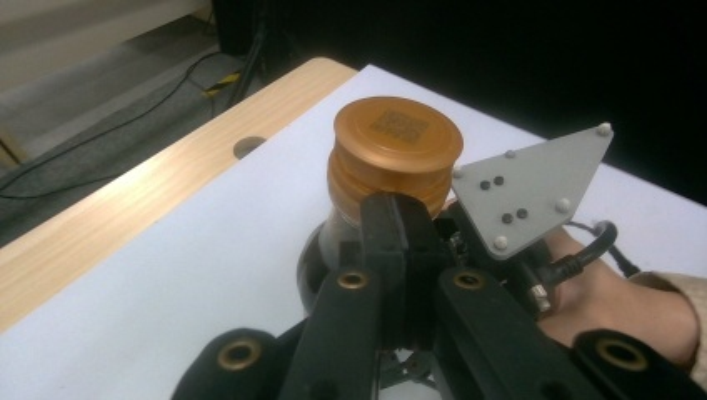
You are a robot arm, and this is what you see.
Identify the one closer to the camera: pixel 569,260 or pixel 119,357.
pixel 569,260
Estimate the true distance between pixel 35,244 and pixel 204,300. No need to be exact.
approximately 0.20 m
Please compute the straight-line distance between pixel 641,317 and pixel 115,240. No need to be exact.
approximately 0.44 m
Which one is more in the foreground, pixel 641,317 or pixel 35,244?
pixel 641,317
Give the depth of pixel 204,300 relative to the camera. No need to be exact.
approximately 0.32 m
